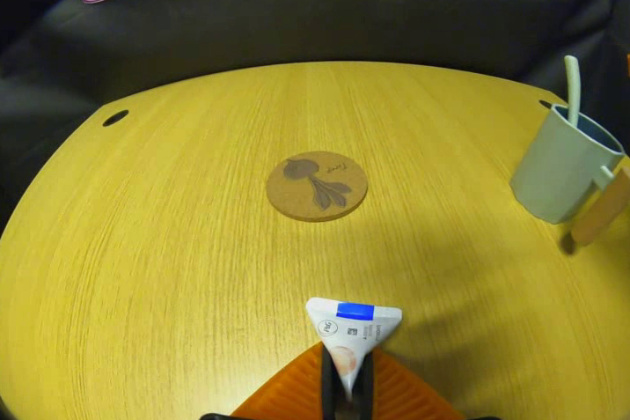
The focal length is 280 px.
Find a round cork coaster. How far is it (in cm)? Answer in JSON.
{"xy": [316, 182], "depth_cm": 22.1}
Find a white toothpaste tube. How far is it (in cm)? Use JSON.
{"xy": [355, 325], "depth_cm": 13.1}
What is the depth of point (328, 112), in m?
0.310
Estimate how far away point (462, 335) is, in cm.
15.4
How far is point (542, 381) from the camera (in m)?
0.132
